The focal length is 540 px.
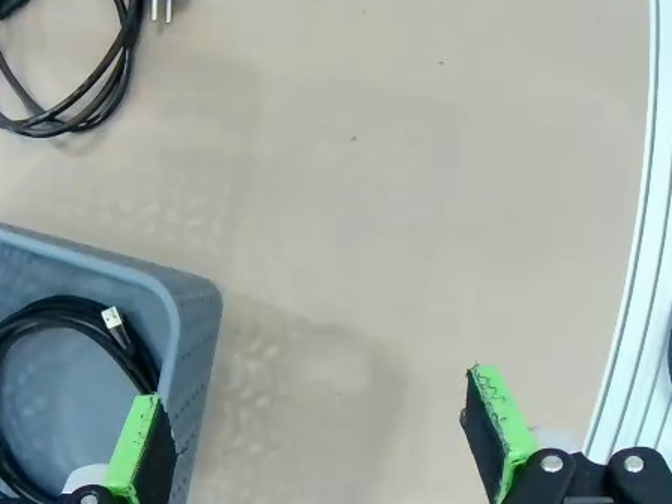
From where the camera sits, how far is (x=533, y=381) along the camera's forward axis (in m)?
0.351

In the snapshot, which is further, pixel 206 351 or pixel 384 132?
pixel 384 132

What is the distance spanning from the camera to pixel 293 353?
1.156ft

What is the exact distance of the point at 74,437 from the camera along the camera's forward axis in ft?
1.154

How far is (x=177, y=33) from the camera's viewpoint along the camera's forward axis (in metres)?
0.348

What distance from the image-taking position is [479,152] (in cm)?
34.8

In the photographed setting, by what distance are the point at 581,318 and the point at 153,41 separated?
0.358 m

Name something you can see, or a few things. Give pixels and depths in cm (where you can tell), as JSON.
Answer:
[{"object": "table cable", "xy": [59, 30]}, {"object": "coil", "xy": [36, 390], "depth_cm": 35.2}]

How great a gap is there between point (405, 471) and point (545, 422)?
0.104 meters

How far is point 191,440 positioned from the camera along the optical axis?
0.329 m

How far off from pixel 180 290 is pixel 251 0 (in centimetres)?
21.3

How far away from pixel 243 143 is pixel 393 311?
5.82 inches

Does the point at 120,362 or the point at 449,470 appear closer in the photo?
the point at 120,362

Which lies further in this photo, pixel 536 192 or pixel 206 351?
pixel 536 192

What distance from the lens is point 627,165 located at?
34.7 cm

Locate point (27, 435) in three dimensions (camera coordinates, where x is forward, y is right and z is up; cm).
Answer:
(35.2, -23.4, -14.4)

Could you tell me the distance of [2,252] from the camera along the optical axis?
0.348 meters

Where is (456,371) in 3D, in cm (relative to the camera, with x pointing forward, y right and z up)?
(35.1, 8.1, -8.0)
